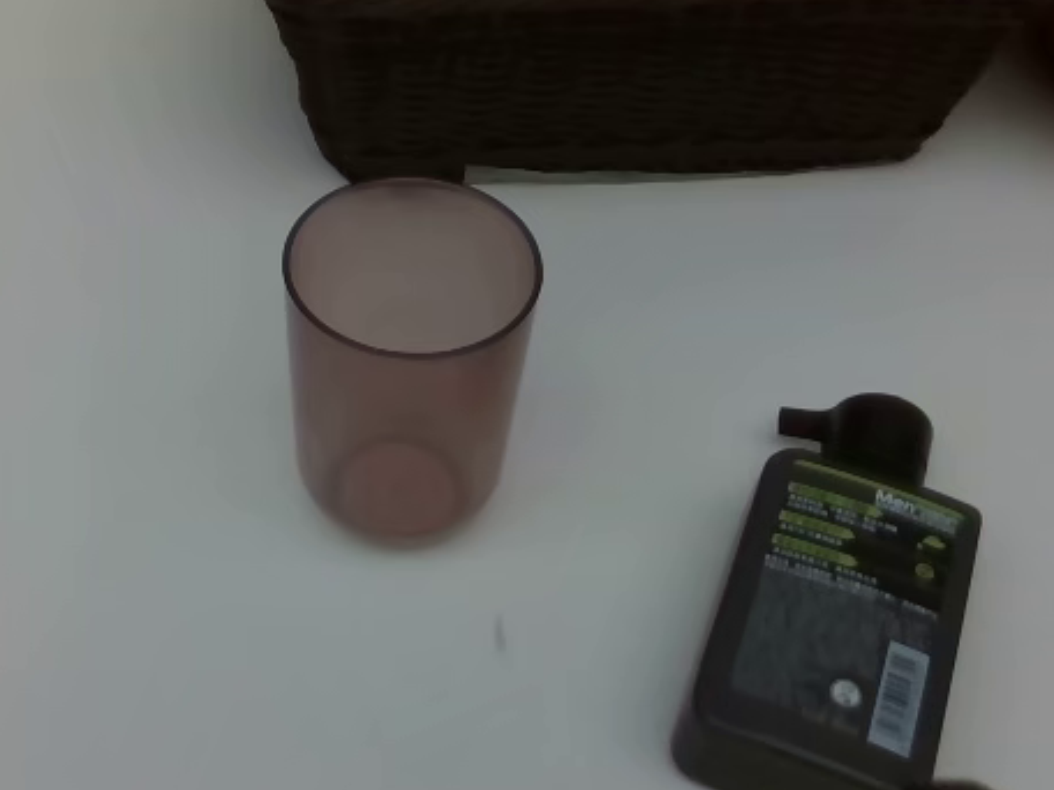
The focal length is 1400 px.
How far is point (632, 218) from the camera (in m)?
0.526
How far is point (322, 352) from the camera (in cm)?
36.5
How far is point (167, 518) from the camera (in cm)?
44.0
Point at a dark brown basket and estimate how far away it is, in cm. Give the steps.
Position in the image: (627, 70)
Opposite edges: (290, 56), (992, 56)
Size in pixels = 992 - 290 = 702 px
Physical size ≈ 24.5 cm
Distance from the camera = focal length · physical size / size in pixels = 1400 · 24.5 / 702 = 48.9 cm
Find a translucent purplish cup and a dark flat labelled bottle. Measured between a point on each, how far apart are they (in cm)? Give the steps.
Translucent purplish cup: pixel (412, 359), depth ≈ 35.3 cm
Dark flat labelled bottle: pixel (835, 617), depth ≈ 38.9 cm
Offset in the image plane ≈ 13.5 cm
Depth offset = 38.9 - 35.3 = 3.6 cm
Distance = √(offset in the image plane² + depth offset²) = √(13.5² + 3.6²) = 14.0 cm
